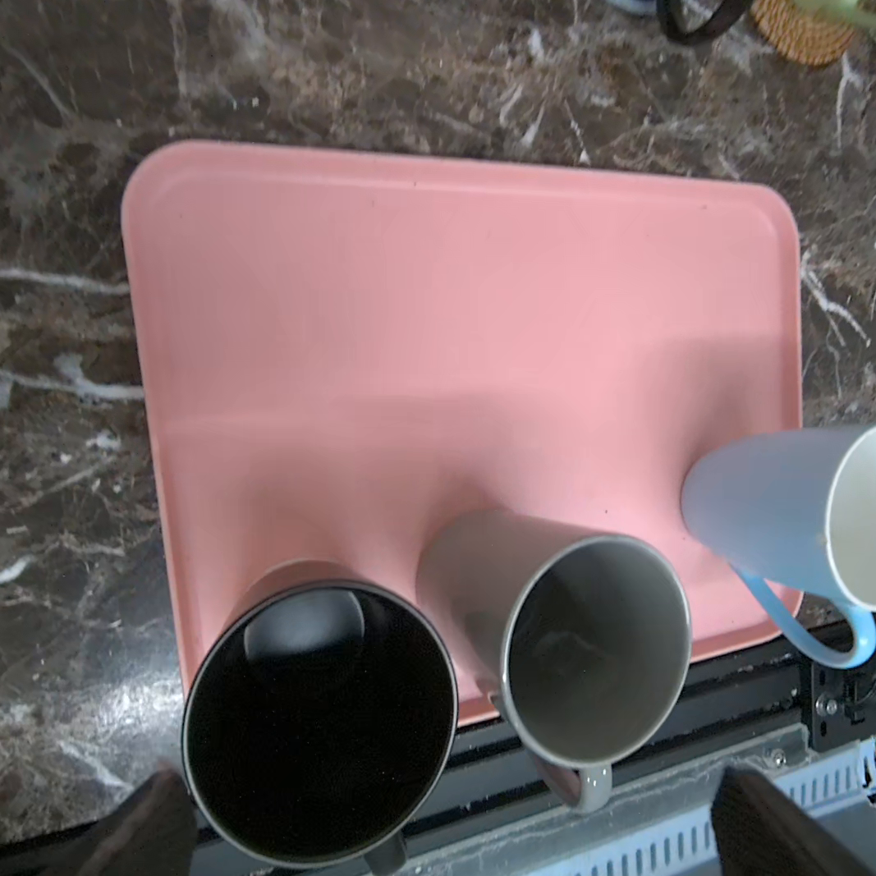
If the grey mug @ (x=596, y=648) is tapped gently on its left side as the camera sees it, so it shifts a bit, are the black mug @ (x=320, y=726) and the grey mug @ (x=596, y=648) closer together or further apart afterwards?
further apart
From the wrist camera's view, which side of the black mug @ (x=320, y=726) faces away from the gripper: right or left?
left
